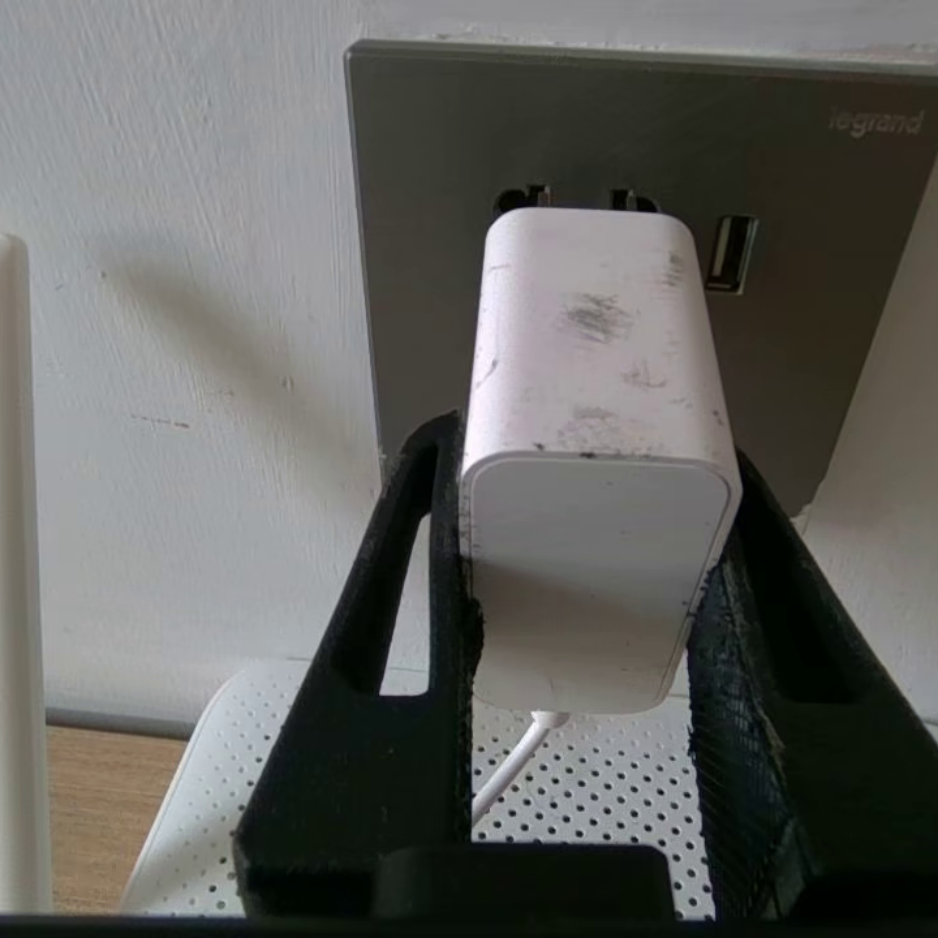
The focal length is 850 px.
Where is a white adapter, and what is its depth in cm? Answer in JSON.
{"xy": [601, 456], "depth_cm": 8.7}
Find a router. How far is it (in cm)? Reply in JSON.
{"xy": [183, 807], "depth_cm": 19.1}
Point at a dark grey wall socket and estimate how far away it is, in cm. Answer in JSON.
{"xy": [833, 259], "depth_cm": 12.5}
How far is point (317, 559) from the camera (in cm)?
19.1
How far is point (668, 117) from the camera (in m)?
0.114
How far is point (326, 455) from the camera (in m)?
0.172
